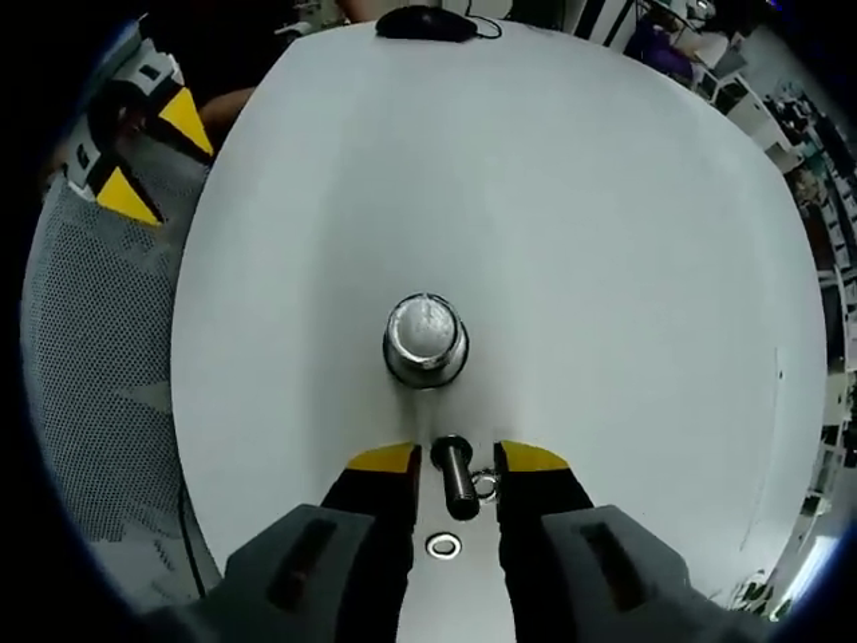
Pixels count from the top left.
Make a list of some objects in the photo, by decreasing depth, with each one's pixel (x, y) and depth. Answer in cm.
silver metal ring: [481, 478]; 12.4 cm
silver metal ring: [443, 545]; 11.7 cm
black metal bolt: [454, 470]; 9.2 cm

